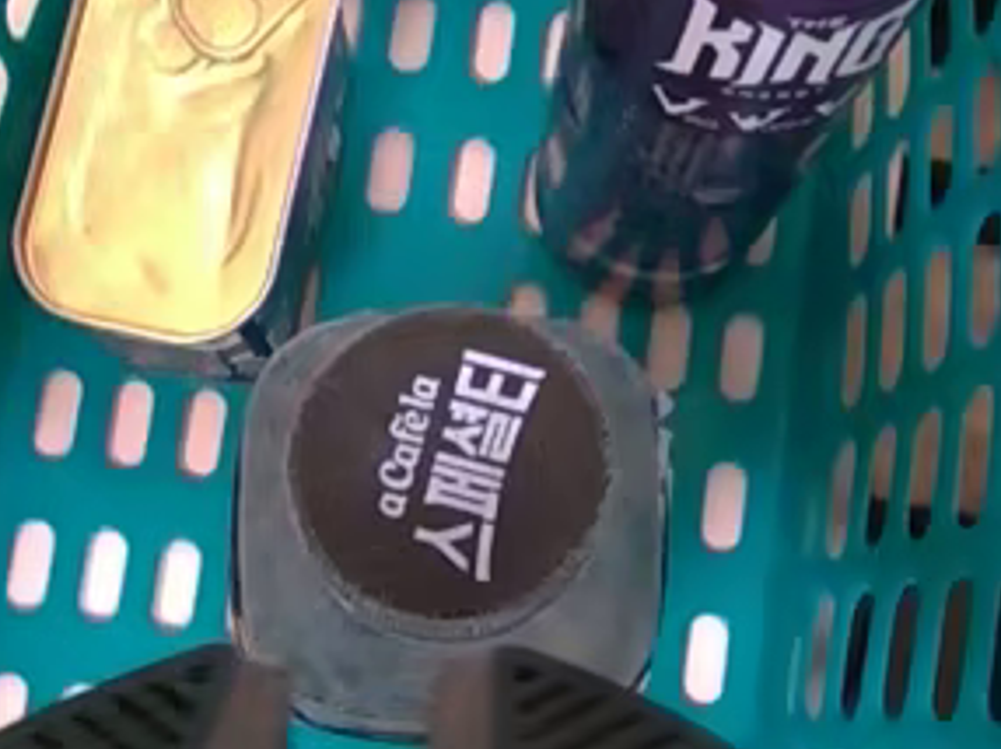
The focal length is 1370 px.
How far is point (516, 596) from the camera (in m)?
0.164
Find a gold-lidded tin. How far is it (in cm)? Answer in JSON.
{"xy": [180, 106], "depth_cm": 28.5}
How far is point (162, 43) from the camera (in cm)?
28.7
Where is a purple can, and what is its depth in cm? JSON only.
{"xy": [736, 40], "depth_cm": 20.2}
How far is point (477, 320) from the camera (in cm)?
17.3
